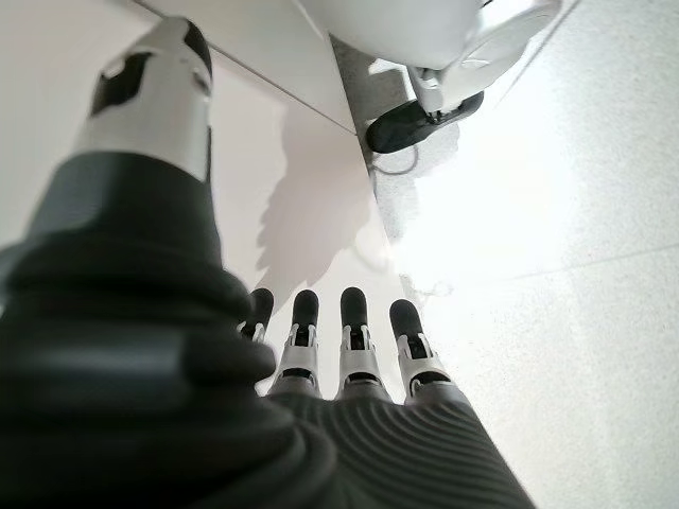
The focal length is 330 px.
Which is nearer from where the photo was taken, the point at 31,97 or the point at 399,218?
the point at 31,97

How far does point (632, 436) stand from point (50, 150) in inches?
30.30

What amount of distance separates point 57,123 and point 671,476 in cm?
83.7

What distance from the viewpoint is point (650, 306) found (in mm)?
485

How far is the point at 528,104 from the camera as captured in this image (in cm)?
49.2

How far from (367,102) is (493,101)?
0.614ft

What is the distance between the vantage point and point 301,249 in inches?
8.58

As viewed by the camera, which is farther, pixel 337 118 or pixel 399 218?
pixel 399 218

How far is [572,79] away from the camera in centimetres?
47.1

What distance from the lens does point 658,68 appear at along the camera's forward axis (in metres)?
0.44

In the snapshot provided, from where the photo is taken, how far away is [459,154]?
53.1cm

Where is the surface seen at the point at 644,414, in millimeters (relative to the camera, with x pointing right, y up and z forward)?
(488, -266, 508)

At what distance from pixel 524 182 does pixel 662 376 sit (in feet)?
1.12

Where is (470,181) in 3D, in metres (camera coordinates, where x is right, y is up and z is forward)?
(0.243, 0.085, 0.532)

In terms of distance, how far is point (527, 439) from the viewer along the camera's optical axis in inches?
22.41

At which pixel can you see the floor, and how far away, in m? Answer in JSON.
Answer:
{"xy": [551, 212], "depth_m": 0.504}

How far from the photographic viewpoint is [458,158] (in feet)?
1.75

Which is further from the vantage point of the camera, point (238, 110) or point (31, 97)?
point (238, 110)
